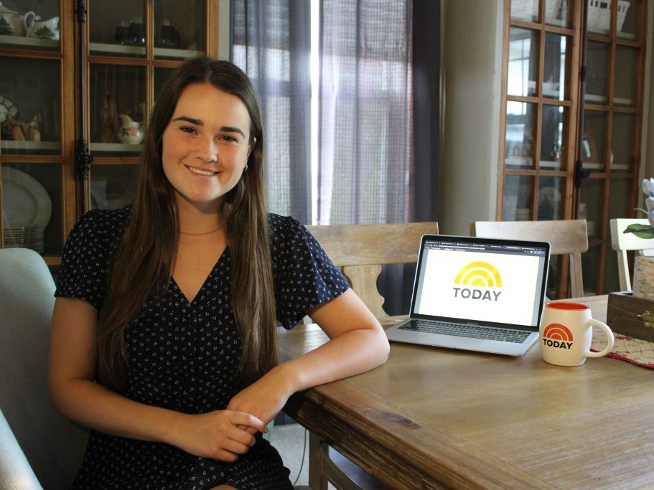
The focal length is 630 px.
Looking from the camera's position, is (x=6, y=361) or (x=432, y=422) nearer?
(x=432, y=422)

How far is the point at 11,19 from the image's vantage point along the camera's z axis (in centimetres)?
197

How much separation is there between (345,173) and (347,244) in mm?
1203

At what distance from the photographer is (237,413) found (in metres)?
0.96

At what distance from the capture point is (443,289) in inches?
52.8

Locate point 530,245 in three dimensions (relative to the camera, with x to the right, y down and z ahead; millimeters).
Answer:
(418, 2, 1293)

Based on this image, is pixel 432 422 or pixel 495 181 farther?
pixel 495 181

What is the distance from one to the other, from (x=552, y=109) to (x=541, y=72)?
0.65ft

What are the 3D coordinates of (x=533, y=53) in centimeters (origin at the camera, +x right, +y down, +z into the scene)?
(96, -90, 294)

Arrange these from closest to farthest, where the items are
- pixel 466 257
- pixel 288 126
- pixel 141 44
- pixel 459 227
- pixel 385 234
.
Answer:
pixel 466 257, pixel 385 234, pixel 141 44, pixel 288 126, pixel 459 227

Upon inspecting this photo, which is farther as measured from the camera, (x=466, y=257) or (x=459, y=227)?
(x=459, y=227)

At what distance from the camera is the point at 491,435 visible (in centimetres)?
76

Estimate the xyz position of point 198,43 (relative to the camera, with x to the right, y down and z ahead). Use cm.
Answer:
(-45, -71, 222)

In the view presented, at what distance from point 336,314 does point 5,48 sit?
1.48m

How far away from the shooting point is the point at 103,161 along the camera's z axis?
2123mm

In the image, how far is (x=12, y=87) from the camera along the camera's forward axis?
200 centimetres

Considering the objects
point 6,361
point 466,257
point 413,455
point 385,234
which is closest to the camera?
point 413,455

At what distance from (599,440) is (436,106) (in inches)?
94.2

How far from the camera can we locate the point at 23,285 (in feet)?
3.75

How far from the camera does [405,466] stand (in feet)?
2.47

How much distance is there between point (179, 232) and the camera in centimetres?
122

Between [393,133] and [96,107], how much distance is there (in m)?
1.33

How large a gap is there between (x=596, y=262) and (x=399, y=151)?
1.23 m
